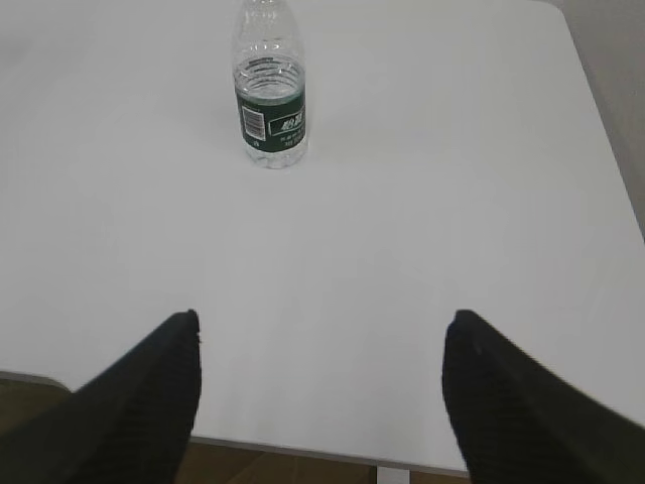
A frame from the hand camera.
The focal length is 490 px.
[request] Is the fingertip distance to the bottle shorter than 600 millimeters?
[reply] yes
